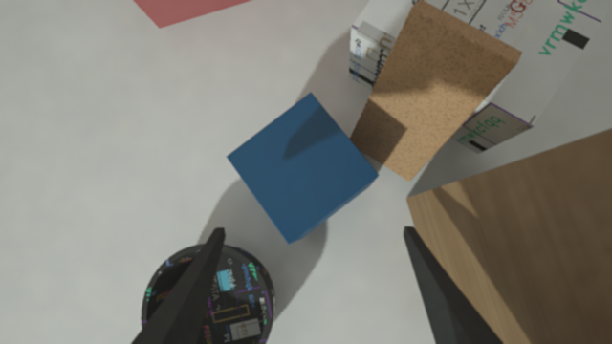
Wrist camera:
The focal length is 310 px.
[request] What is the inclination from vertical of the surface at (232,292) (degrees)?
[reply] 90
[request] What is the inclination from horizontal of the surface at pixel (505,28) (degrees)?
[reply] 0
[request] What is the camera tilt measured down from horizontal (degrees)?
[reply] 79
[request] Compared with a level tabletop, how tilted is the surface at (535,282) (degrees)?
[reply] 90
